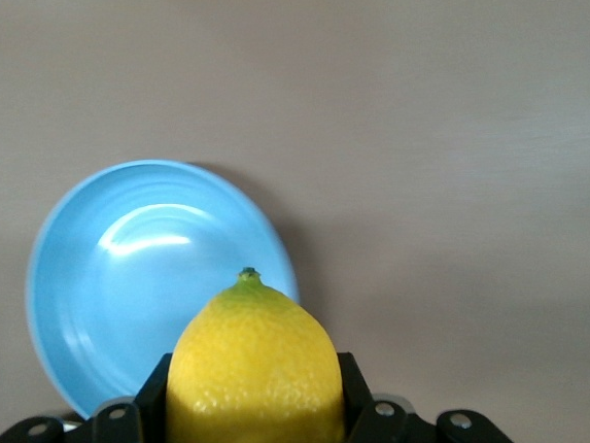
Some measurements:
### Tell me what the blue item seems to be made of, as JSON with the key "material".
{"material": "plastic"}

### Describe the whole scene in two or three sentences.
A yellow lemon with a greenish tip is at the bottom of the view, between the black parts of a gripper. Behind it, a round, shiny blue plate lies on a plain greyish-beige surface. The rest of the surface is empty apart from some soft shadows.

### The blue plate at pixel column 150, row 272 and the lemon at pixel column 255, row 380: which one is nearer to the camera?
the lemon

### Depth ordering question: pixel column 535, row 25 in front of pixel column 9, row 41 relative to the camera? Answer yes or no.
yes

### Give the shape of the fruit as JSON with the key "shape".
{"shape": "oval with a pointed tip"}

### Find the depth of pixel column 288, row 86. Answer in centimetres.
about 26.1 centimetres

